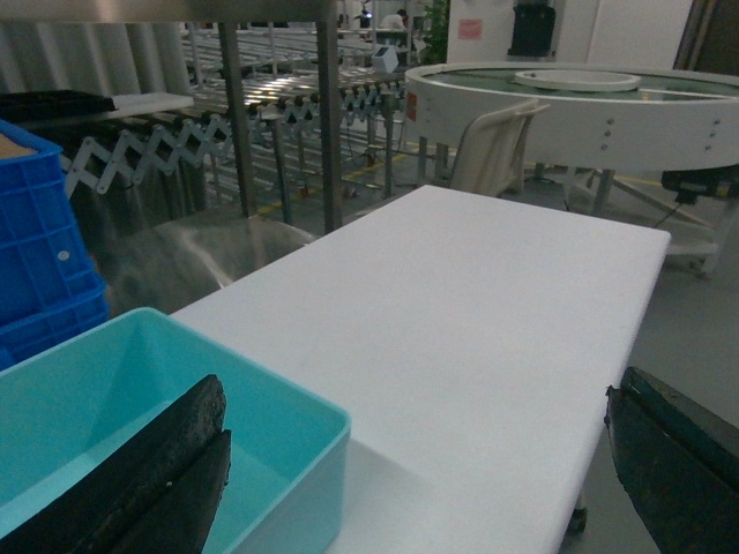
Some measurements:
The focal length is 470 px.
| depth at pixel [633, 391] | 9.6 cm |
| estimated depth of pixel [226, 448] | 10.1 cm |
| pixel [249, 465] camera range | 37.4 cm |
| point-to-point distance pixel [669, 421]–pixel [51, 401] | 41.1 cm |
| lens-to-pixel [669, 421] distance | 8.5 cm |
